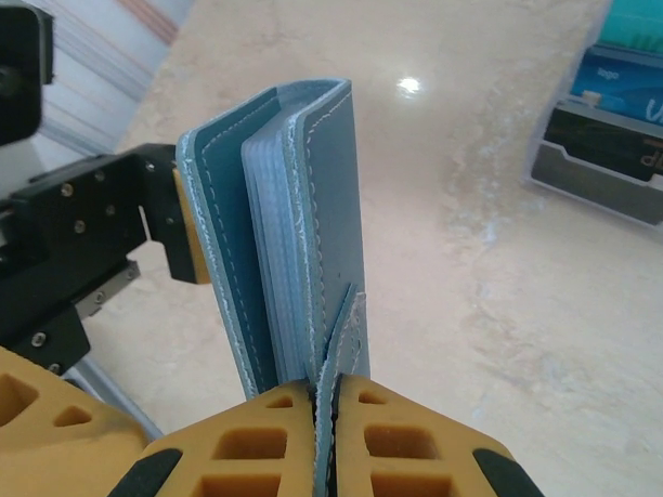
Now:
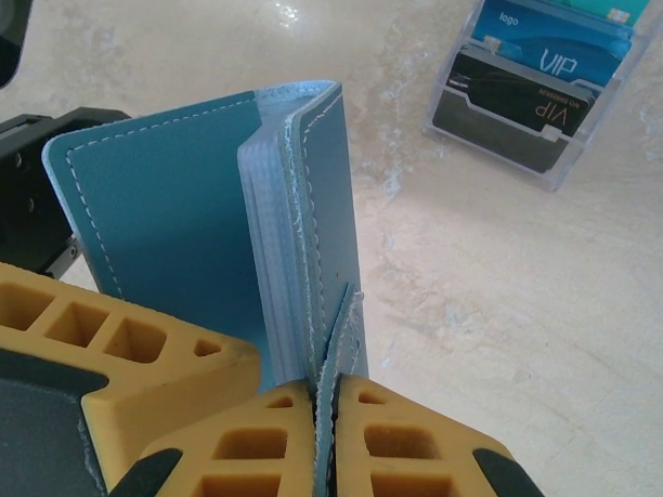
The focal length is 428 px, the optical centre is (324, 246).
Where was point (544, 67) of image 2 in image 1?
[650, 117]
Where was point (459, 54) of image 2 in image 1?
[556, 110]
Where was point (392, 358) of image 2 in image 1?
[483, 410]
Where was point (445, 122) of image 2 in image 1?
[544, 175]
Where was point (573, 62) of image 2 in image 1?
out of view
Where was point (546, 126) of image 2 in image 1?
[655, 175]
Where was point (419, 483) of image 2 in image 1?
on the gripper
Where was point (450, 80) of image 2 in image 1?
[546, 134]
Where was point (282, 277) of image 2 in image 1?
moved
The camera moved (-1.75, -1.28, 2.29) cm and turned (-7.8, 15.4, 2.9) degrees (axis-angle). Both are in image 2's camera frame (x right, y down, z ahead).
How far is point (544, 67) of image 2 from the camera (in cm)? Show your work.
Match in image 1: (650, 117)
Lens distortion: small
With the camera's turn undone = (650, 117) rotated by (7.8, -15.4, -2.9) degrees = (500, 62)
Parallax in x = 500 - 544 = -44 px
Pixels from centre = 500 - 324 = 176 px
Depth = (focal length · move right - pixels from centre · move ahead) / parallax = (428 · (-1.75) - 176 · 2.29) / (-44) = (-749 - 403.04) / (-44) = -1152.04 / (-44) = 26.2 cm
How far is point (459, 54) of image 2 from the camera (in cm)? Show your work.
Match in image 1: (556, 110)
Lens distortion: small
With the camera's turn undone = (556, 110) rotated by (7.8, -15.4, -2.9) degrees = (423, 51)
Parallax in x = 423 - 459 = -36 px
Pixels from centre = 423 - 324 = 99 px
Depth = (focal length · move right - pixels from centre · move ahead) / parallax = (428 · (-1.75) - 99 · 2.29) / (-36) = (-749 - 226.71) / (-36) = -975.71 / (-36) = 27.1 cm
